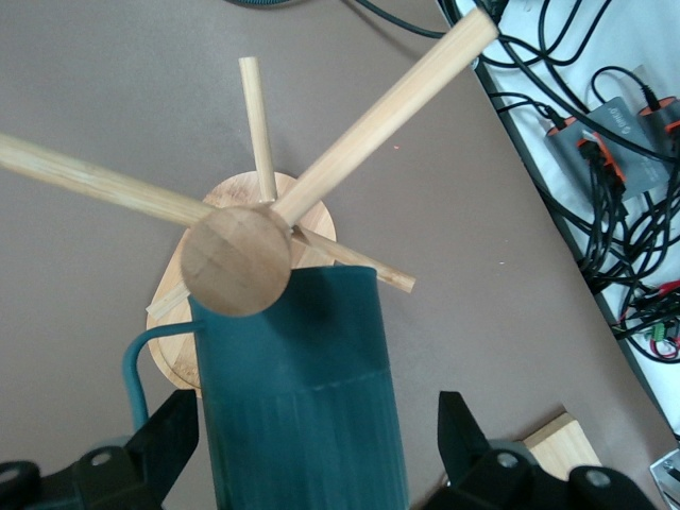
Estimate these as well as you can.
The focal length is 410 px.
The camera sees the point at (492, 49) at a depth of 0.378 metres.
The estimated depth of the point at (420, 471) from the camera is 0.433 metres.
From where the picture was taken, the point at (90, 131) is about 0.344 metres away.
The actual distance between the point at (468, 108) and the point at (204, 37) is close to 0.241 metres.
